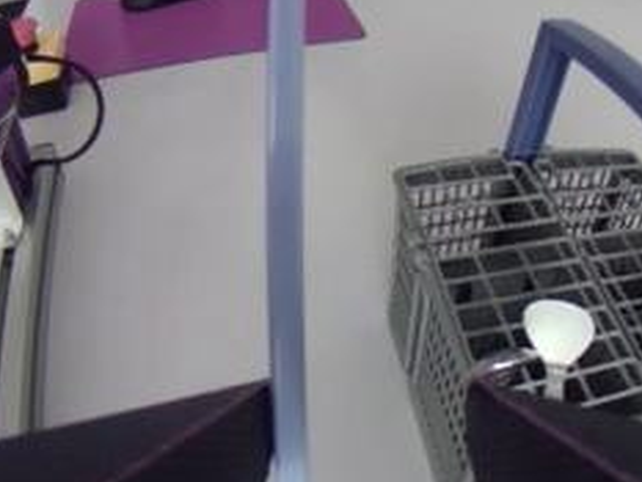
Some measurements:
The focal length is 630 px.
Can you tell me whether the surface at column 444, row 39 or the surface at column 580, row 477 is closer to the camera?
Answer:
the surface at column 580, row 477
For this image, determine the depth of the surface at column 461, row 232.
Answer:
29.0 centimetres
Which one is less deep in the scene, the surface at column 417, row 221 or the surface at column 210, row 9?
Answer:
the surface at column 417, row 221
